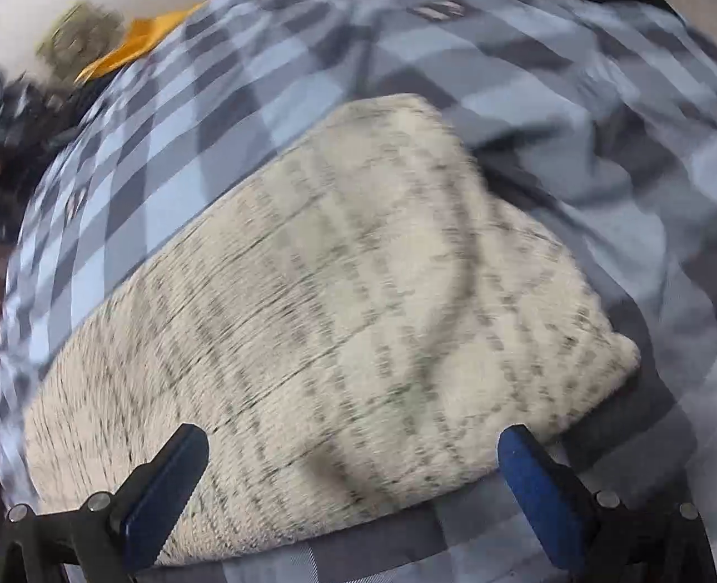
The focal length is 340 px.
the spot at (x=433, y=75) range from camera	198 mm
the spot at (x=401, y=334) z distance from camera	130 mm
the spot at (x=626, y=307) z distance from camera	121 mm
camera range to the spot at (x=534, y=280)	127 mm
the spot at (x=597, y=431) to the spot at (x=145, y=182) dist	343 mm
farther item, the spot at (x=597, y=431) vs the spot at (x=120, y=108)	the spot at (x=120, y=108)
